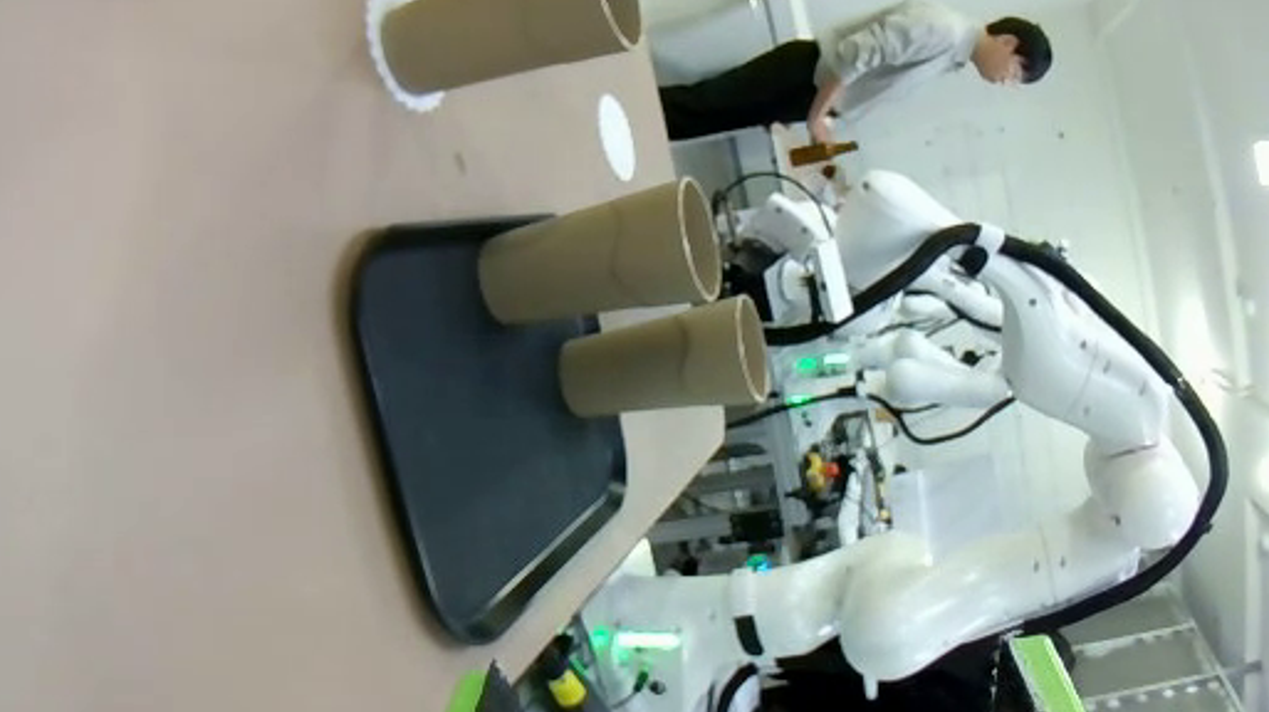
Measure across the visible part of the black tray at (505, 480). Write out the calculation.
True size ≈ 26.1 cm
Edges: (449, 225), (533, 593)
Size in the image = √((533 - 449)² + (593 - 225)²) = 377 px
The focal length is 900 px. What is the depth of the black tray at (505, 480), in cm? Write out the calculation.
Distance = focal length × true size / size in the image = 900 × 26.1 / 377 = 62.3 cm
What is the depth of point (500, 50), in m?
0.53
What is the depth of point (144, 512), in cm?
31.8
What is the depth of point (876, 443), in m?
2.90
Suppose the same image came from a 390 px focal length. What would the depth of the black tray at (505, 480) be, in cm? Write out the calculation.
Distance = focal length × true size / size in the image = 390 × 26.1 / 377 = 27.0 cm
